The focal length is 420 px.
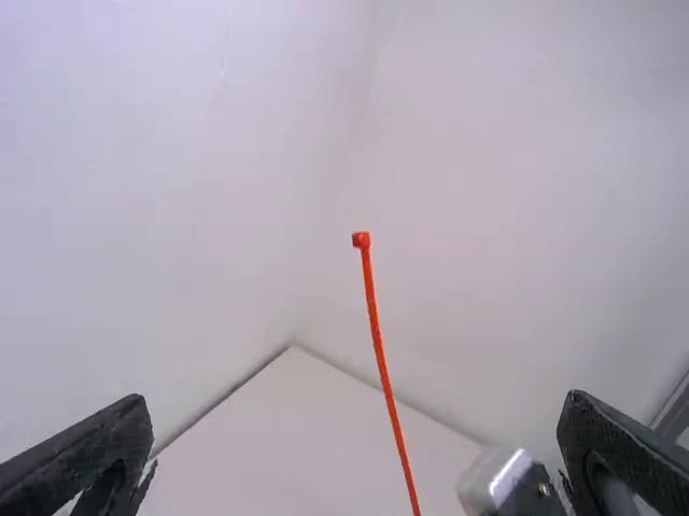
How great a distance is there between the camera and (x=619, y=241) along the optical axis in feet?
2.604

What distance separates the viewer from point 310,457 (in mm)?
771

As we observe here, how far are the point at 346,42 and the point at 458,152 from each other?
0.308 m

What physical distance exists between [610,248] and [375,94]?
0.568m

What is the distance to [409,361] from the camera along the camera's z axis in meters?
1.004

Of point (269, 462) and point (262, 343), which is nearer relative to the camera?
point (269, 462)

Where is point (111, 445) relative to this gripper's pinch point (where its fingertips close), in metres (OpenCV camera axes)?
(-0.046, 0.000, -0.017)

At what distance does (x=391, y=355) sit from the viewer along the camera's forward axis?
3.339ft

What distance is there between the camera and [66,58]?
1.085 feet

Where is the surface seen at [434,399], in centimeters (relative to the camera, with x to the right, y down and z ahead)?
(19.2, 32.8, 100.1)

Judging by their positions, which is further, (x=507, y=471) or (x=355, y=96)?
(x=355, y=96)

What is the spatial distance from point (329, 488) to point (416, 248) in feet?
1.665

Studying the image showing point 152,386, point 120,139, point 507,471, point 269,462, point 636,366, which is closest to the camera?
point 507,471

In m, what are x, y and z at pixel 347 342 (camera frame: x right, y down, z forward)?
(-0.017, 0.201, 1.054)

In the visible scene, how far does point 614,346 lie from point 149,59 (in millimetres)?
917

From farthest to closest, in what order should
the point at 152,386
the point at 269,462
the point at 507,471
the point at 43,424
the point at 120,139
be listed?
1. the point at 269,462
2. the point at 152,386
3. the point at 43,424
4. the point at 120,139
5. the point at 507,471

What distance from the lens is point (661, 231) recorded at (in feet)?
2.512

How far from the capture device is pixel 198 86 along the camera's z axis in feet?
1.532

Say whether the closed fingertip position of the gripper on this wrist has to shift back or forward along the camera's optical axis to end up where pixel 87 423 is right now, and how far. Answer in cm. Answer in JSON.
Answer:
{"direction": "back", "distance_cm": 1.8}

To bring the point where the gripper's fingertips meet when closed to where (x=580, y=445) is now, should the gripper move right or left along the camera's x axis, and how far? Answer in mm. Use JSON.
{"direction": "right", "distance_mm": 46}

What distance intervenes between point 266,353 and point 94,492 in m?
0.913

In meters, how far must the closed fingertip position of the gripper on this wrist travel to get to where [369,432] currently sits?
0.857

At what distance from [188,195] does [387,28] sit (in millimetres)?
591

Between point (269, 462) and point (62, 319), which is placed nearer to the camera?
point (62, 319)

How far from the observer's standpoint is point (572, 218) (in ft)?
2.672

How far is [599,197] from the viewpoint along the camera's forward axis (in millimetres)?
790

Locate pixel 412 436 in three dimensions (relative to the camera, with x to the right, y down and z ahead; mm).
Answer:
(130, 385, 921)
